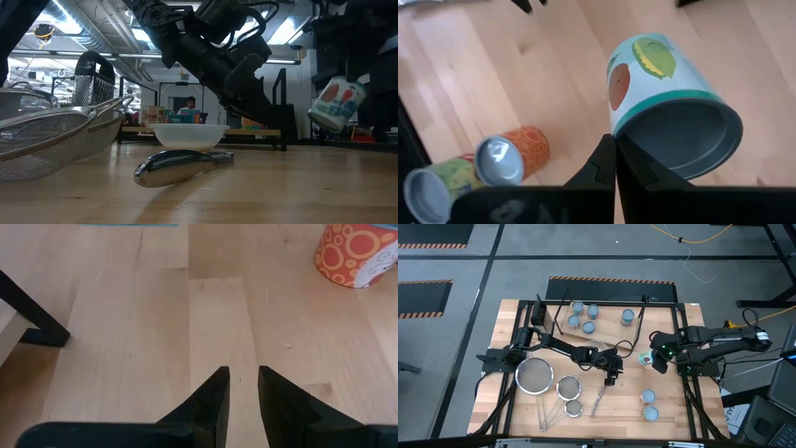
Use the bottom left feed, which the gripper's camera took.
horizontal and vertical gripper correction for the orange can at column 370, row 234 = Right: 9 cm, up: 7 cm.
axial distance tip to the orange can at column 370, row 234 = 8 cm.
